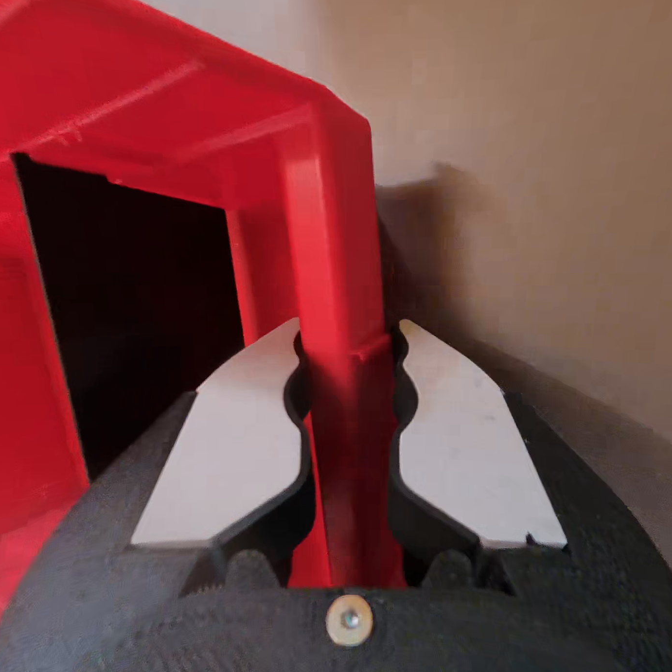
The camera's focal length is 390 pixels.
the spot at (652, 6) camera distance - 10 centimetres
the spot at (318, 311) depth estimate - 11 centimetres
the spot at (399, 377) depth estimate - 10 centimetres
range to the spot at (244, 154) - 11 centimetres
Distance (the spot at (399, 377), the spot at (191, 174)) - 9 centimetres
the spot at (191, 174) vs the spot at (517, 415) farther - The spot at (191, 174)
the spot at (364, 554) distance from lens - 12 centimetres
